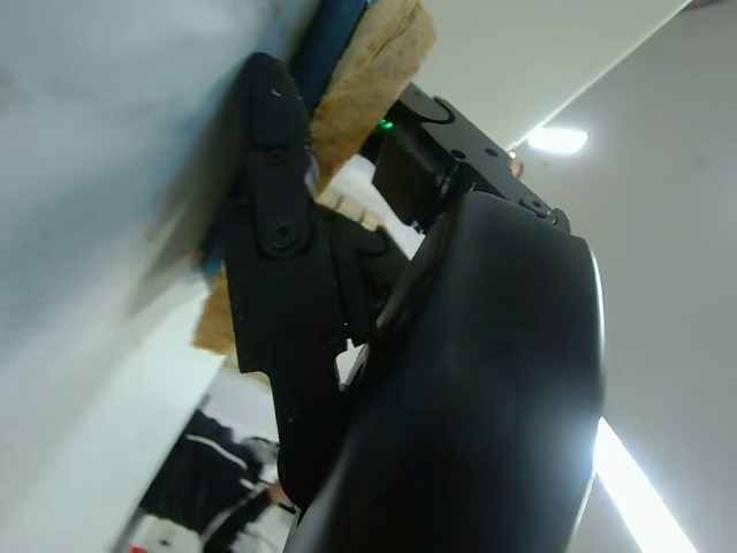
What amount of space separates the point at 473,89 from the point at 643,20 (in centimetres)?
11.9

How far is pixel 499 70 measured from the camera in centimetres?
28.1

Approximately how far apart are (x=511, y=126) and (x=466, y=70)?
0.225ft

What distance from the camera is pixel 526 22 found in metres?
0.247

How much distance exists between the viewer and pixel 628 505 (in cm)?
154.5

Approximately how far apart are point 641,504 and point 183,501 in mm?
1911

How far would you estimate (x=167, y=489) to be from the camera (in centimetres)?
117.5

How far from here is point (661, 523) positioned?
4.578ft

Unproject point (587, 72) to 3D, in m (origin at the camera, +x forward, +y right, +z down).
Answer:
(0.261, 0.177, -0.152)

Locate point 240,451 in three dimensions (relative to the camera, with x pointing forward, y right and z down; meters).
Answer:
(1.370, -0.460, 0.716)

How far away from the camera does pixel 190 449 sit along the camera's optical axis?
1261 millimetres

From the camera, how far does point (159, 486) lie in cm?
117.1

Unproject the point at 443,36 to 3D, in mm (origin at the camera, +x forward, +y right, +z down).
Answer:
(273, 70, -186)

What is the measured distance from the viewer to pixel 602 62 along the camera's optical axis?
0.252m

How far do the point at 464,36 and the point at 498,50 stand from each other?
0.028 meters

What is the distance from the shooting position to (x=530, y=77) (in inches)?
10.95
